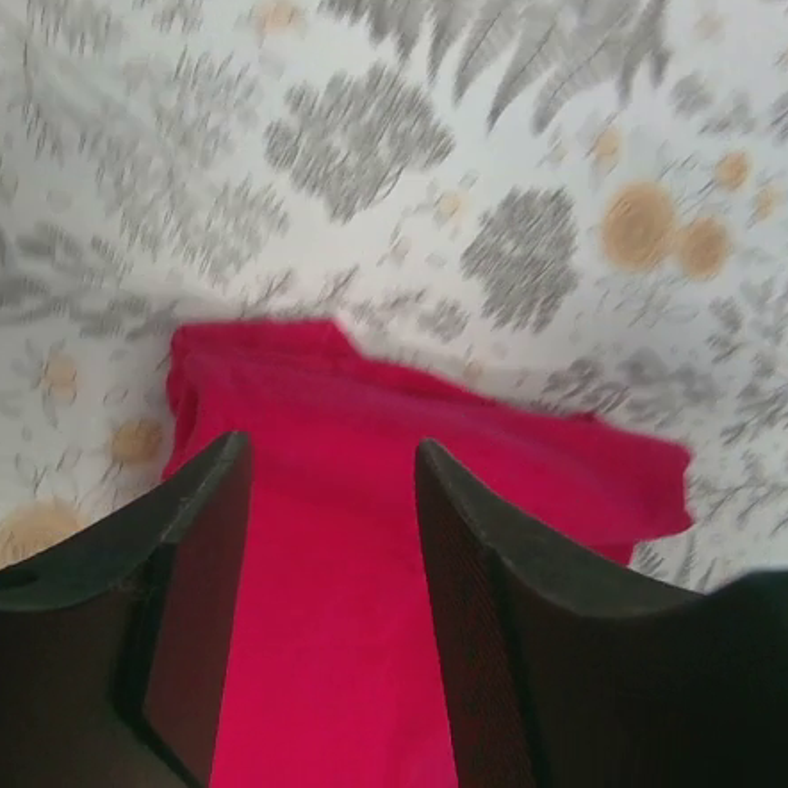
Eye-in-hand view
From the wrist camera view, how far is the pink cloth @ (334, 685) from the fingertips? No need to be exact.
19 centimeters
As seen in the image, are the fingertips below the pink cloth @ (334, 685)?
no
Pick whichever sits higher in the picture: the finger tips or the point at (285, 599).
the finger tips
